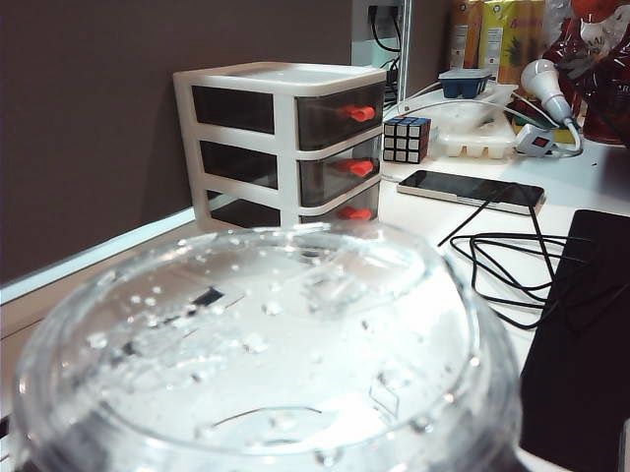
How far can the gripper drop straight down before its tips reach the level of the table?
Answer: About 129 mm.
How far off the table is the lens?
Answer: About 205 mm.
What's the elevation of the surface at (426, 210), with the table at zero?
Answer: About 0 mm.
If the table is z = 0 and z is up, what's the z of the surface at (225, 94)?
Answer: About 142 mm.
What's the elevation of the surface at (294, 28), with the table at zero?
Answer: About 188 mm.
